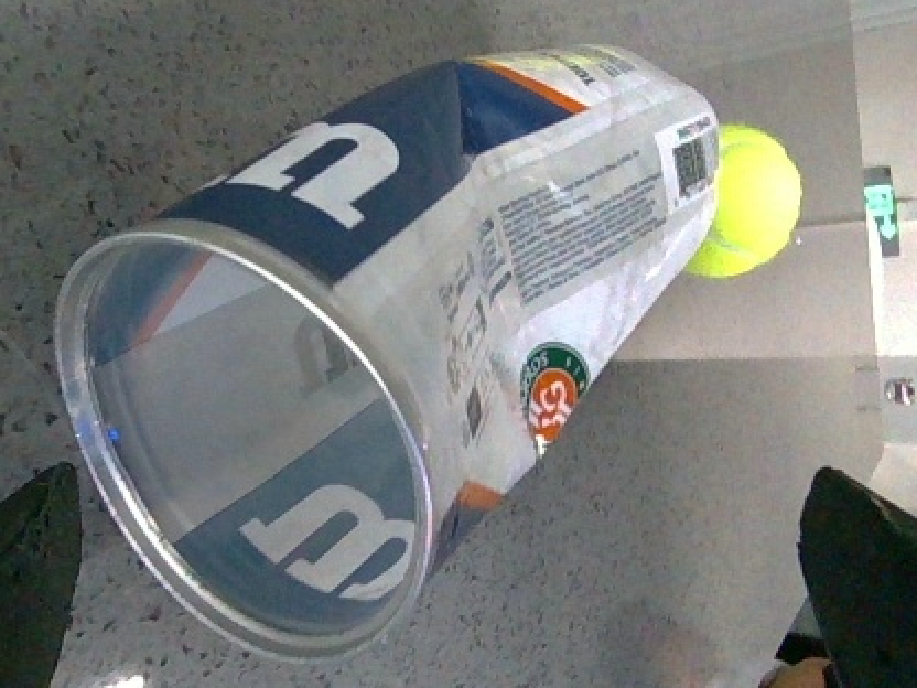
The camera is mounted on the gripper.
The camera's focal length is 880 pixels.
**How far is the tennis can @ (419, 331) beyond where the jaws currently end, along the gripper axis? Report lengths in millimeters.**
Looks like 29mm.

